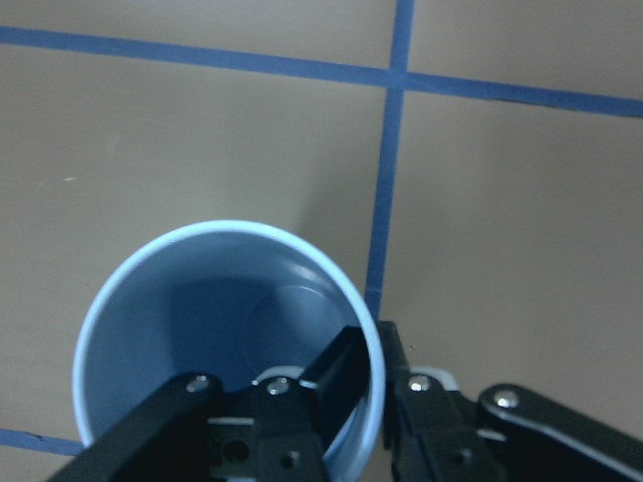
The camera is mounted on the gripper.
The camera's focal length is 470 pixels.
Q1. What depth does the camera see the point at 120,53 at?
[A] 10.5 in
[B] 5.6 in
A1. A

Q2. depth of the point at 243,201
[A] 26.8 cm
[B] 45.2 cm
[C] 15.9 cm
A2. A

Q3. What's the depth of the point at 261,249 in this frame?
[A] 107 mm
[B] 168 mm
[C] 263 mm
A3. B

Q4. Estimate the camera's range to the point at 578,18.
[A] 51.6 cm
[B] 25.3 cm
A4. B

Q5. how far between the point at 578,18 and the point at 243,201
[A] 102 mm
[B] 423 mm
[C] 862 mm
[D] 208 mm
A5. D

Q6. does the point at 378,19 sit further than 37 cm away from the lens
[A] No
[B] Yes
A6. A

